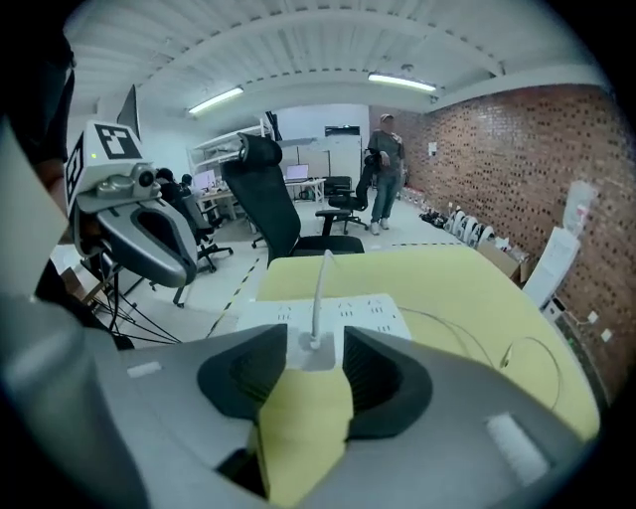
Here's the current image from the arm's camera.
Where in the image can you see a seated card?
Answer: There isn't a seated card in this view.
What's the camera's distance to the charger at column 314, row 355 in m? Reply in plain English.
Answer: About 0.14 metres.
